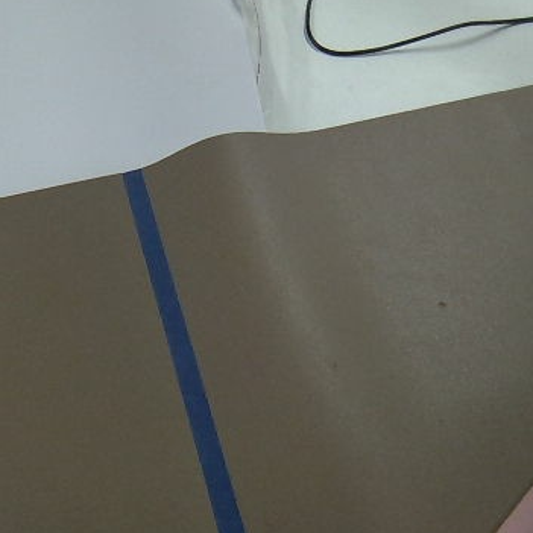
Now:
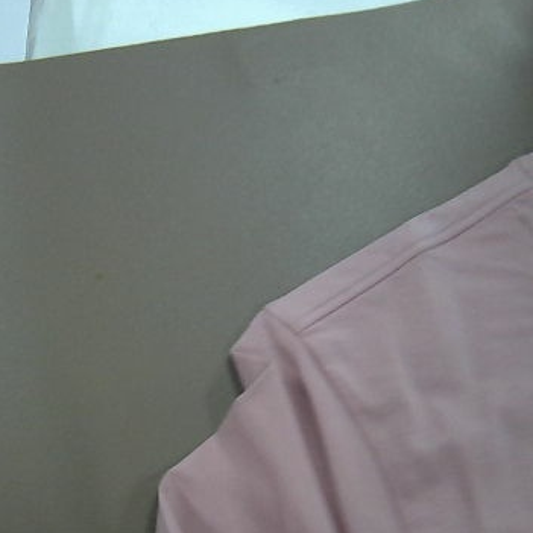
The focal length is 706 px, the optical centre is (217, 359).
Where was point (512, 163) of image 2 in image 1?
out of view
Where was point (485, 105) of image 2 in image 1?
out of view
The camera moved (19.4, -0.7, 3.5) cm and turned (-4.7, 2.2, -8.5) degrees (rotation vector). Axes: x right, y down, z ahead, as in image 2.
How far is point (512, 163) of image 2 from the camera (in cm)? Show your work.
Same point in image 1: out of view, so can't triangulate
Depth by eye ~ 33.6 cm
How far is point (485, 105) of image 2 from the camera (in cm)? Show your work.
Same point in image 1: out of view, so can't triangulate
Depth by eye ~ 34.7 cm
